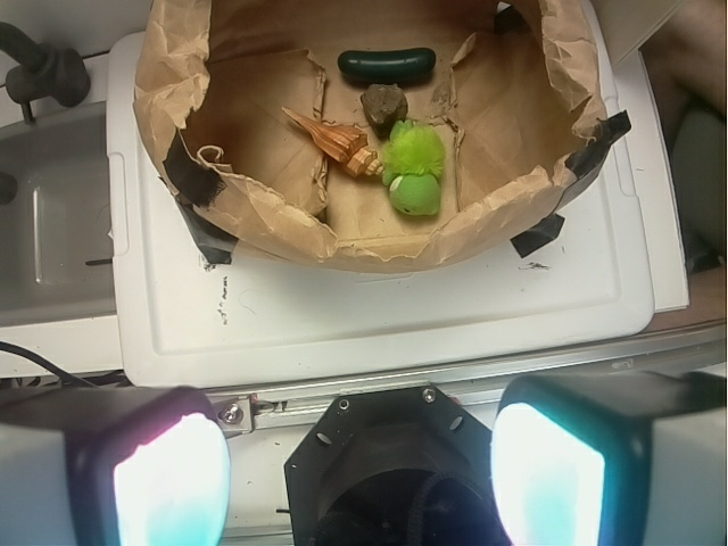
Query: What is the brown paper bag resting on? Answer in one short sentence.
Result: The paper bag is resting on a white plastic lid or bin.
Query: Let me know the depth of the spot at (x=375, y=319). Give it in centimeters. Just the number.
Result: 27.6
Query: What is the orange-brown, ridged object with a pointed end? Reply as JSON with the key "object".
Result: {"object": "seashell"}
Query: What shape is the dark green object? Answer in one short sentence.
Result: It is a long cylinder with rounded ends.
